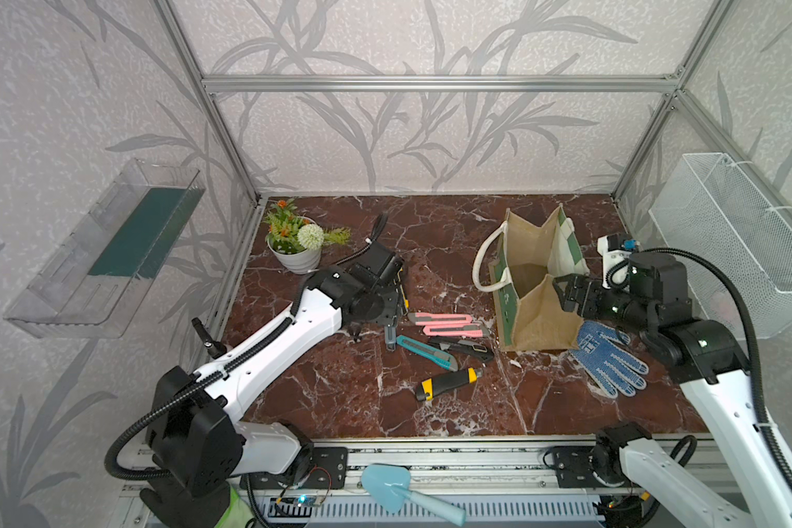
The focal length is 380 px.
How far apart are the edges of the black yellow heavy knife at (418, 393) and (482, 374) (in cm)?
15.0
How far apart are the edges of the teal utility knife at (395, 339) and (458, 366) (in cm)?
16.0
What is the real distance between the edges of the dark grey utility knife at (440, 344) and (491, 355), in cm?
12.0
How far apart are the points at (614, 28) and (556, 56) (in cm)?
13.6
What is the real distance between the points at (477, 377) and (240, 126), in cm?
91.0
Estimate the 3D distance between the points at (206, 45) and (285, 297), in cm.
63.6
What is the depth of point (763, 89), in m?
0.757
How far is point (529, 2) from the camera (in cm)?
84.4
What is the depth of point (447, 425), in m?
0.801
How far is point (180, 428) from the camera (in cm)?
43.9
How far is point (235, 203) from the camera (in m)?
1.191
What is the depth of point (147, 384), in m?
0.802
